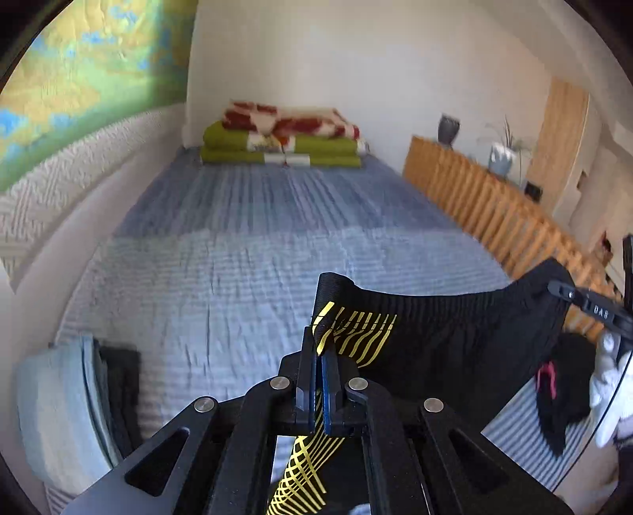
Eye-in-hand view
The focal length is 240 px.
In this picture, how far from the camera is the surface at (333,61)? The distance between the camera and the surface at (333,61) comes out to 108.2cm.
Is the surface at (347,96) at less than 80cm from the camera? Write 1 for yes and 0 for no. 0
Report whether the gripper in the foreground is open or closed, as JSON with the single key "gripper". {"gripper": "closed"}
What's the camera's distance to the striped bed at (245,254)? Along the camera's viewing axis, the striped bed at (245,254) is 59.6cm out.
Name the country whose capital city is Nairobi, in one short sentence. Nairobi is the capital of Kenya.
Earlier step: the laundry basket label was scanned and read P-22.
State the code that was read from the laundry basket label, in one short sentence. The laundry basket label read P-22.
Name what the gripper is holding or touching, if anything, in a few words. Black garment with yellow stripes
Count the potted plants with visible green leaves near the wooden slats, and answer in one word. One
